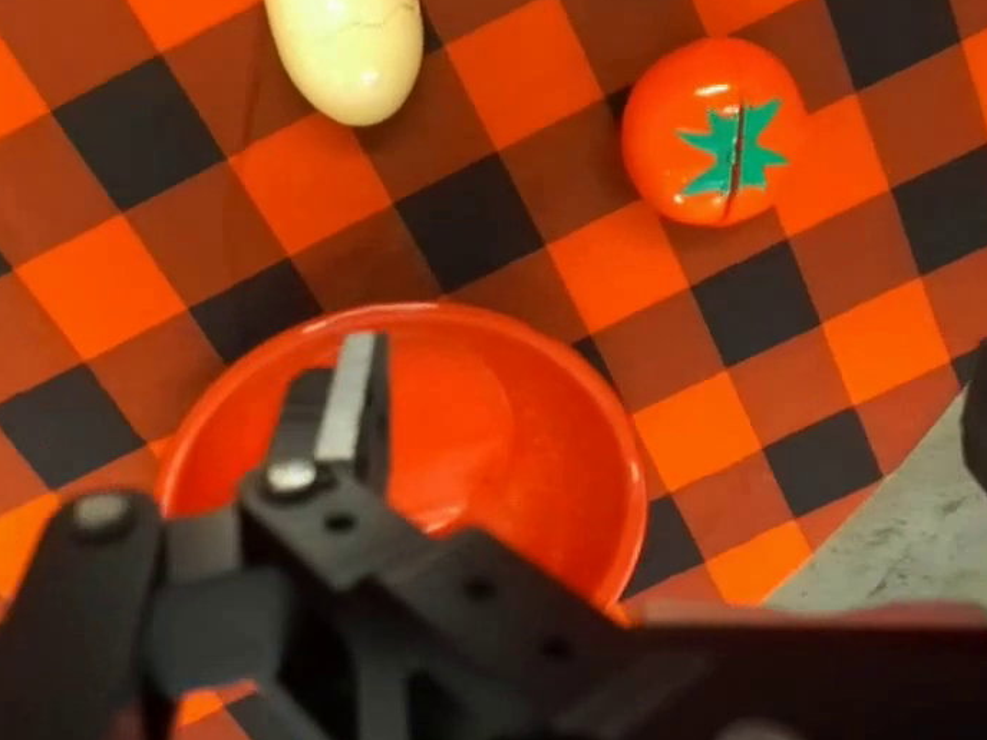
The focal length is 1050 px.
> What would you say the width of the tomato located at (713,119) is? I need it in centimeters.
Just about 5.6cm.
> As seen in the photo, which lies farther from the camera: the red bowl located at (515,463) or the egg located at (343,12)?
The more distant is the red bowl.
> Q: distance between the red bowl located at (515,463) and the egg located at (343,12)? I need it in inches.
Close to 7.5in.
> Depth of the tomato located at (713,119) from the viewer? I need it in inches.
It's about 12.7in away.
